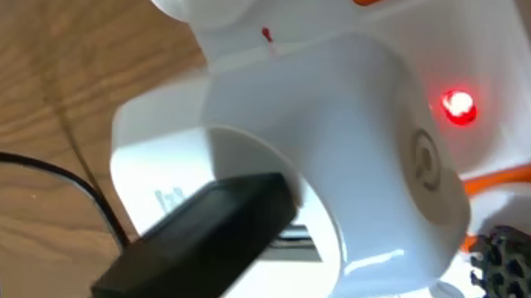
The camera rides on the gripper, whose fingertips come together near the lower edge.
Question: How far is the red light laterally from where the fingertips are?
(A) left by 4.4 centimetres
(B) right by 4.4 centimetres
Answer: B

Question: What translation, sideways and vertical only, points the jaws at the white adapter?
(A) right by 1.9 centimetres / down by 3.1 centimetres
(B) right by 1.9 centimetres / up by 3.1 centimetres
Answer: B

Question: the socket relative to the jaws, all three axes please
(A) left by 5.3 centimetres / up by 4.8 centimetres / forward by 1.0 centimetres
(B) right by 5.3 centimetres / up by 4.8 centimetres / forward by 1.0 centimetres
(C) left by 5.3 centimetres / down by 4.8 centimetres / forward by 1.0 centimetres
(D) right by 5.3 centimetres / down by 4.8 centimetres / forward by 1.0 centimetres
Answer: B

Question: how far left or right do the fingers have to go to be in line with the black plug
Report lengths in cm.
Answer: left by 0.3 centimetres

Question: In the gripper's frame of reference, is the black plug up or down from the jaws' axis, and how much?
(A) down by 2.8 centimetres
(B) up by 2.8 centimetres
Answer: B

